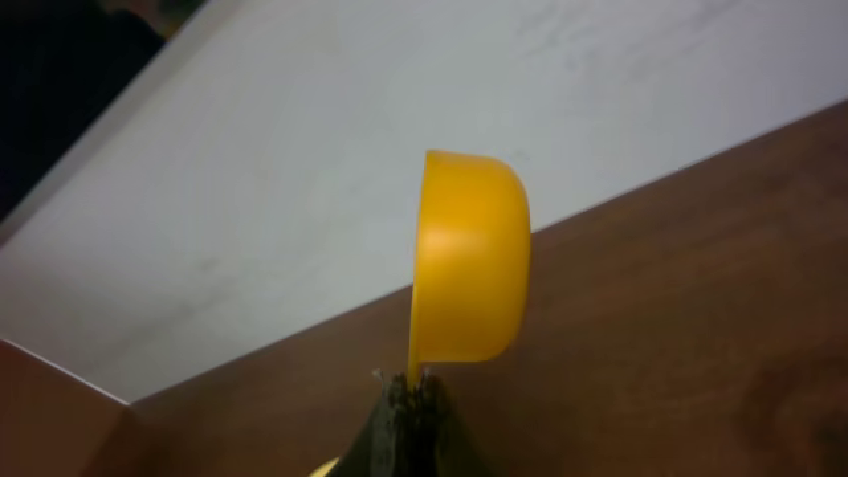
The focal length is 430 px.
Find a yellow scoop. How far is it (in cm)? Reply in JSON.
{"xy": [472, 251], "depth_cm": 9.2}
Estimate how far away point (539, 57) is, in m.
0.40
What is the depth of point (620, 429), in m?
0.30
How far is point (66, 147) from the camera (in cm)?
57.9
